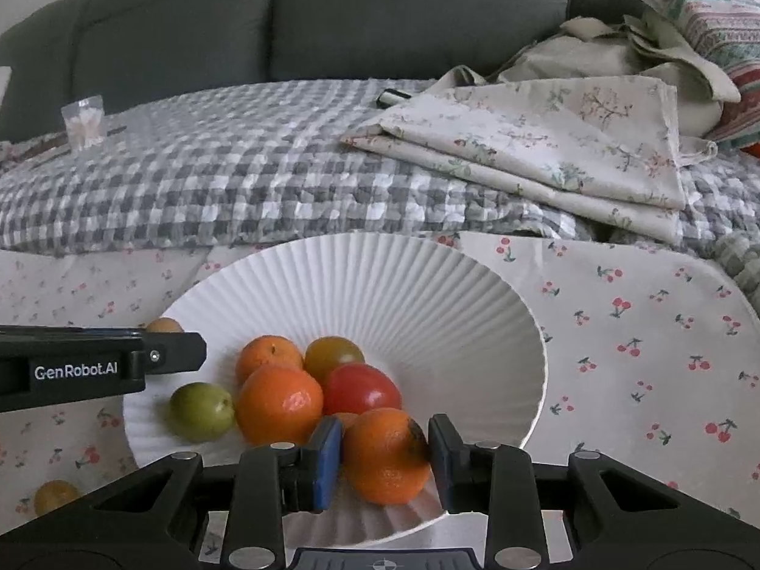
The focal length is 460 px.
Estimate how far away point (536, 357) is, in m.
0.207
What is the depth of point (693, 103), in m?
0.365
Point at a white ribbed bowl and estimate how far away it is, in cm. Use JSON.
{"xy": [431, 317], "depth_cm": 26.4}
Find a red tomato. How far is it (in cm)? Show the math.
Location: (356, 389)
Endpoints: (324, 389), (397, 387)
Apparent span = sqrt((397 - 324)^2 + (389 - 387)^2) = 73 px
True span ≈ 3.4 cm
Distance = focal length * true span / apparent span = 460 * 3.4 / 73 = 21.4 cm
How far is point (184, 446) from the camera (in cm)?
19.3
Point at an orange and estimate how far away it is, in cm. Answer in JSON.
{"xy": [278, 405], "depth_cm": 18.9}
